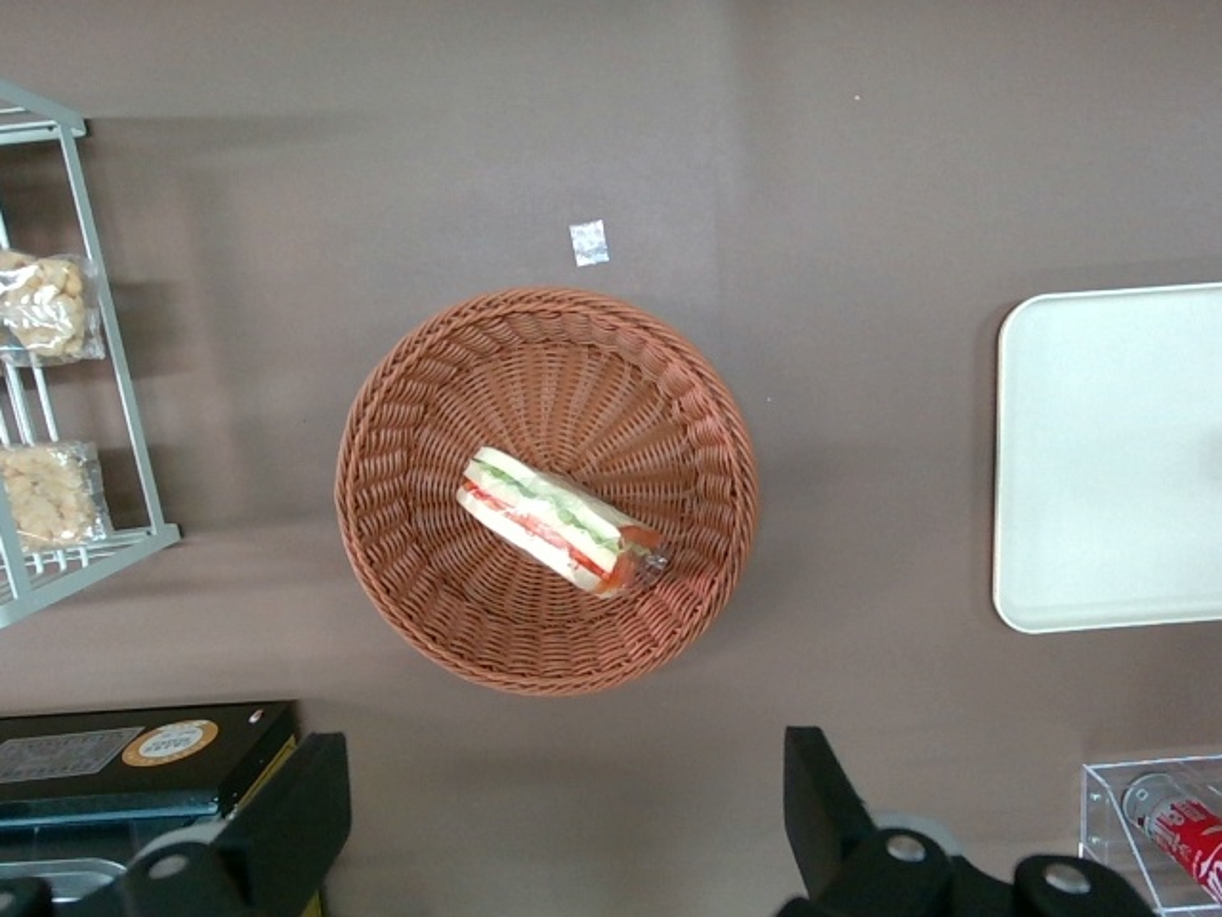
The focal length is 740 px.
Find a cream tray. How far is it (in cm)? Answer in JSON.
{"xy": [1108, 457], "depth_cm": 57.0}
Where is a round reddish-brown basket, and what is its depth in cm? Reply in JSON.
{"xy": [573, 363], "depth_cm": 54.5}
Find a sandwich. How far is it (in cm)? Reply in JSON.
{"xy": [558, 522], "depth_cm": 47.8}
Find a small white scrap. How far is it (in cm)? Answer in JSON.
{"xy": [589, 241], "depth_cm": 54.3}
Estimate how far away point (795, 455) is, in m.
0.57
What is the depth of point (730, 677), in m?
0.60
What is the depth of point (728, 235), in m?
0.54
